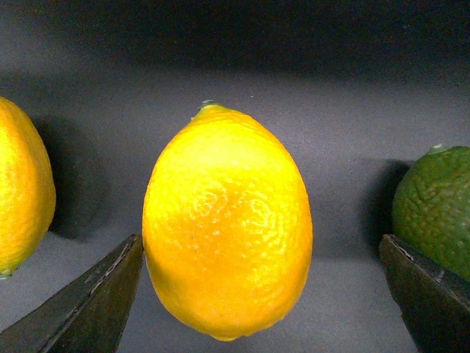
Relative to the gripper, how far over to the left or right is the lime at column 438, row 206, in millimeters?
68 millimeters to the right

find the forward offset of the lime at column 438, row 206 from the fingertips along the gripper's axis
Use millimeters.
14 millimeters

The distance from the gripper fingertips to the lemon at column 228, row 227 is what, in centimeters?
2.0 centimeters

